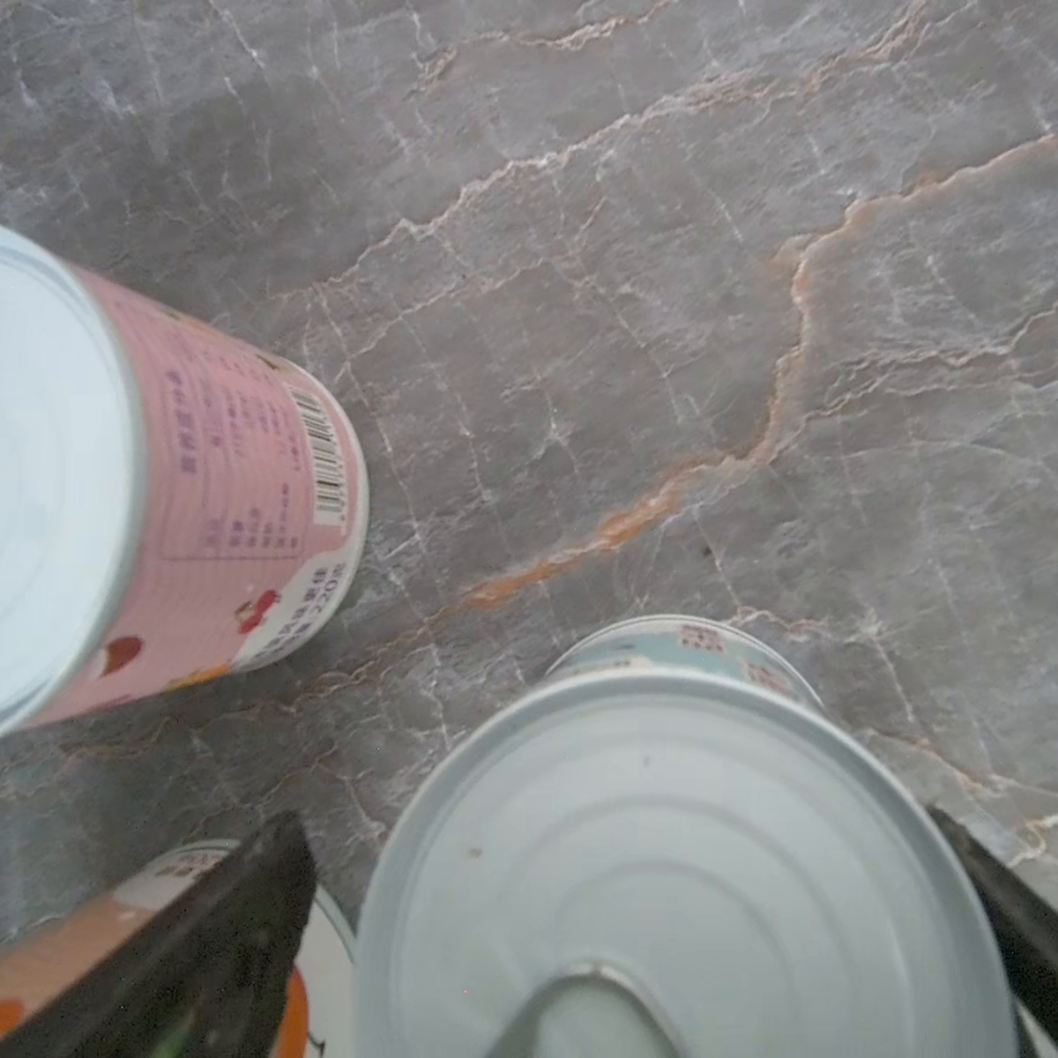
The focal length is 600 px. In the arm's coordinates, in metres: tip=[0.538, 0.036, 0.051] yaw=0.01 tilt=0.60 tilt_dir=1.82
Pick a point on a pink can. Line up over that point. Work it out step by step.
Pink can: pixel (55, 494)
Spot straight below the gripper: (597, 849)
Error right in the picture ≈ -0.073 m
Error up in the picture ≈ 0.052 m
Picture right, in the arm's axes = (cos(yaw), sin(yaw)) = (cos(0.01), sin(0.01)) = (1.000, 0.010)
Picture up, in the arm's axes = (-sin(yaw), cos(yaw)) = (-0.010, 1.000)
Move = error right × picture right + error up × picture up = -0.073 × (1.000, 0.010) + 0.052 × (-0.010, 1.000) = (-0.074, 0.051) m
Goal = tip + move = (0.538, 0.036) + (-0.074, 0.051) = (0.464, 0.087) m
Distance to move = √((-0.074)² + 0.051²) = 0.090 m
Already lined up (within 0.02 m)? 0.090 ≥ 0.02, so no
